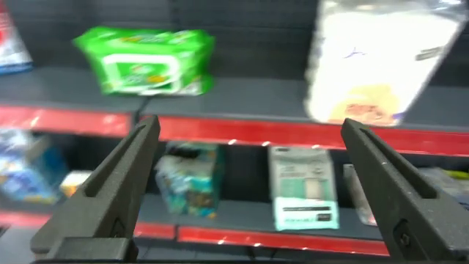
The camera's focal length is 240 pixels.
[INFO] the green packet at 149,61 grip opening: 112mm
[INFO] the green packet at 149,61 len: 192mm
